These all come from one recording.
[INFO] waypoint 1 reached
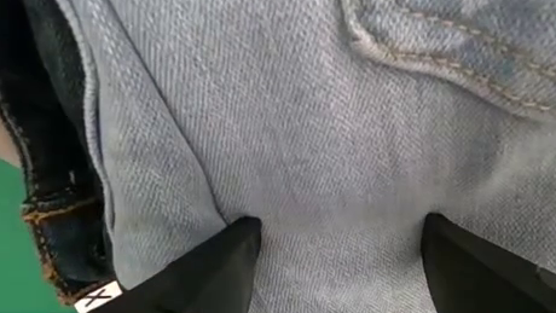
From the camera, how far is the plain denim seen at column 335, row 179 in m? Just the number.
0.097
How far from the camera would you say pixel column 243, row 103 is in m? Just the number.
0.092
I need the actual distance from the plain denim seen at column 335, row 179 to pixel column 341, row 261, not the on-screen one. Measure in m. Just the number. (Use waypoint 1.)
0.027
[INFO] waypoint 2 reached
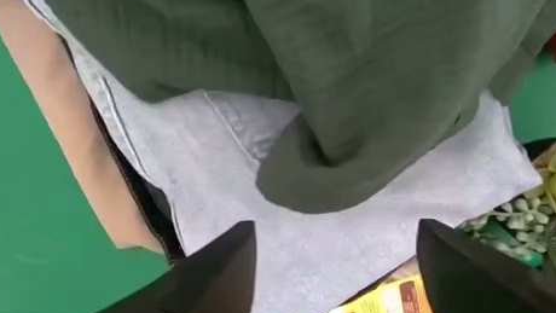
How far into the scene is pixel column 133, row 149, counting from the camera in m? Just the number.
0.197
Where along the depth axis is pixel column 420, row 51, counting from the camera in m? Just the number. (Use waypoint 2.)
0.145
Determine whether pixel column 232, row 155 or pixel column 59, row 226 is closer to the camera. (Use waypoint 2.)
pixel column 232, row 155
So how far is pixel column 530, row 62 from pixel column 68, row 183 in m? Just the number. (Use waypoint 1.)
0.120
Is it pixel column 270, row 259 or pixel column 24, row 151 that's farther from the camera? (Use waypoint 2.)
pixel column 24, row 151
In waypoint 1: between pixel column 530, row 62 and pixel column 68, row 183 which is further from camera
pixel column 68, row 183
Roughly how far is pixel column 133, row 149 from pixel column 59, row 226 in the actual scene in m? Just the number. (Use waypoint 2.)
0.148
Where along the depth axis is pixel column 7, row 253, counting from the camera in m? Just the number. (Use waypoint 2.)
0.294
